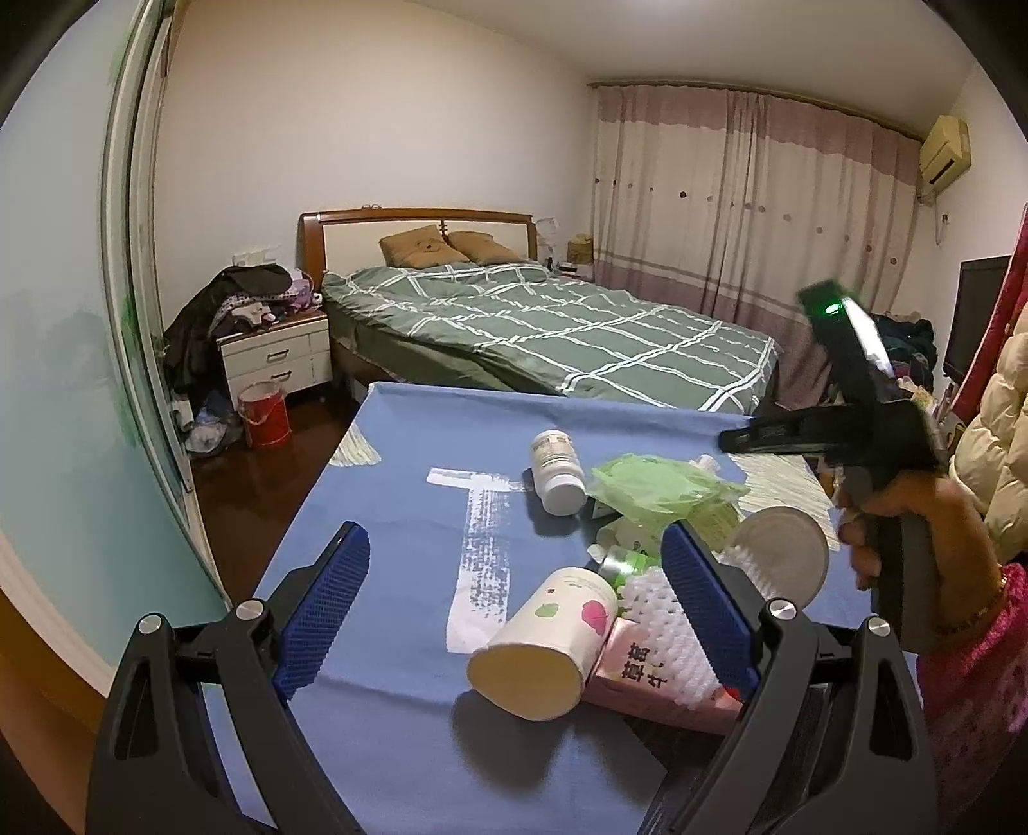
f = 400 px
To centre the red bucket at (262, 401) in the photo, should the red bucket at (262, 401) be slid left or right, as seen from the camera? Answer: Right
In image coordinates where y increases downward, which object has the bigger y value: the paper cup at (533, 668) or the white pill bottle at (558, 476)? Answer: The paper cup
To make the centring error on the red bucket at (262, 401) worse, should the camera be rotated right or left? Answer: Right
